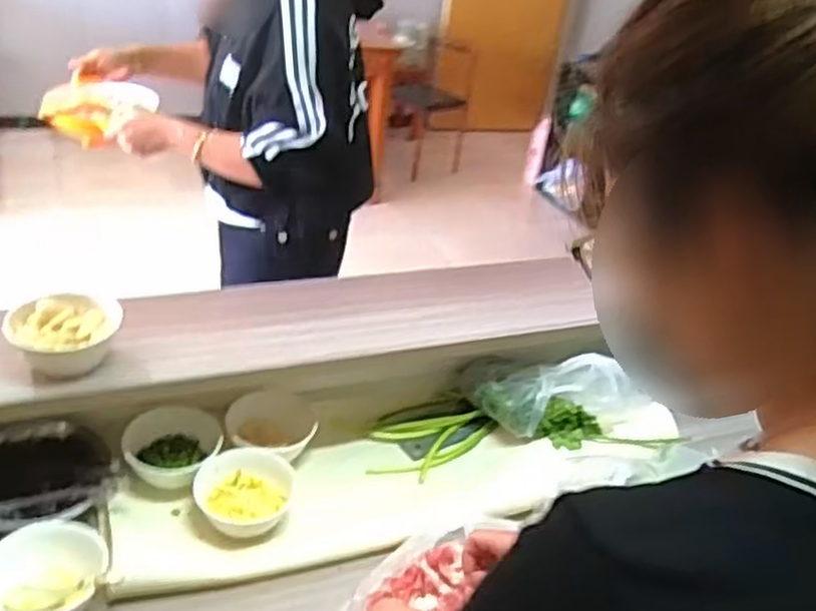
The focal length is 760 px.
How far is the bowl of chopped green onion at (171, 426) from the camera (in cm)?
99.4
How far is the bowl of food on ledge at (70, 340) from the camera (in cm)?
90.5
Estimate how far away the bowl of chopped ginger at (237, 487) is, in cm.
95.6
